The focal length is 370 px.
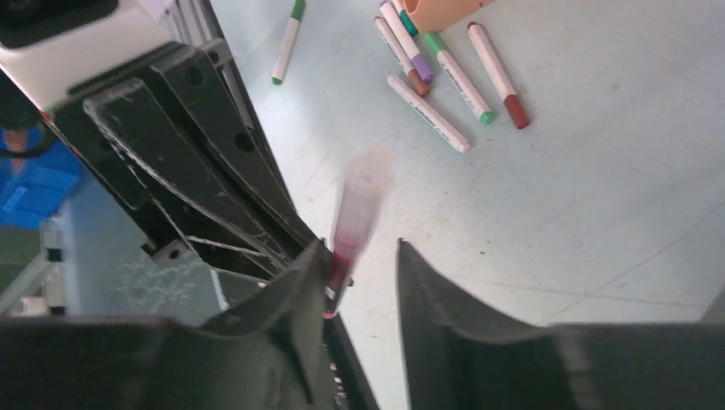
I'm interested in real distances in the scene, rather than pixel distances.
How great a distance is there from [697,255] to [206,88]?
32.1 cm

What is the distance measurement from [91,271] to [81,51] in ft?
2.12

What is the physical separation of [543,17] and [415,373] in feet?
1.19

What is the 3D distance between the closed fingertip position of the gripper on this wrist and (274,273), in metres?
0.05

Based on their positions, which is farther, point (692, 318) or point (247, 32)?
point (247, 32)

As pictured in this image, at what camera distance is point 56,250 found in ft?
2.35

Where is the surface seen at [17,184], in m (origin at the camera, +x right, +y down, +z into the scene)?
(-0.645, -0.038, 0.676)

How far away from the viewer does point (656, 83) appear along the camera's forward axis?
281mm

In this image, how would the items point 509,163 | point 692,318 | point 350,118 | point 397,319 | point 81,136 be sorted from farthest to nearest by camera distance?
point 350,118 → point 397,319 → point 509,163 → point 692,318 → point 81,136

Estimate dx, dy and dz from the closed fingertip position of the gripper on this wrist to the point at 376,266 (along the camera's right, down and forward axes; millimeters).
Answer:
(13, 44, 222)

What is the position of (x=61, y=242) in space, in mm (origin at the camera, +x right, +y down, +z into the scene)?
(-602, 73, 723)

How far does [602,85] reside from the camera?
0.30m

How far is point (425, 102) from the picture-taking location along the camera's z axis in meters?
0.37

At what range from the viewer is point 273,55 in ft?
1.69

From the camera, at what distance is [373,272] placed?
0.37 metres

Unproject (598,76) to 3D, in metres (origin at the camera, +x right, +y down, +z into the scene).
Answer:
(0.193, -0.107, 0.302)

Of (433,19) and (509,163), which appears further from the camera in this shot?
(433,19)

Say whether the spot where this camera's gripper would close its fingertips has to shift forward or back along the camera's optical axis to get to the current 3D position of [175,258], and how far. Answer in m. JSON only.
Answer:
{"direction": "forward", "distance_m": 0.048}

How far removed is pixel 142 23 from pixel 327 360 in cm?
33.0

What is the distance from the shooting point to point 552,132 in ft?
1.02

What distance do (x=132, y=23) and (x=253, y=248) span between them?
10.8 cm

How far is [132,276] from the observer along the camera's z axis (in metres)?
0.58

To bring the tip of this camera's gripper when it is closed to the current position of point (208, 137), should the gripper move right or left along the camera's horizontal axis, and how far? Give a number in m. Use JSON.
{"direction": "left", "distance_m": 0.065}

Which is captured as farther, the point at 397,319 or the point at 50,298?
the point at 50,298

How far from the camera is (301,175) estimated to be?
44.5cm

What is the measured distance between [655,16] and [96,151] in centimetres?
38.8

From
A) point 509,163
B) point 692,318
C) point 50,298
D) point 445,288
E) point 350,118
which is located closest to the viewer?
point 445,288
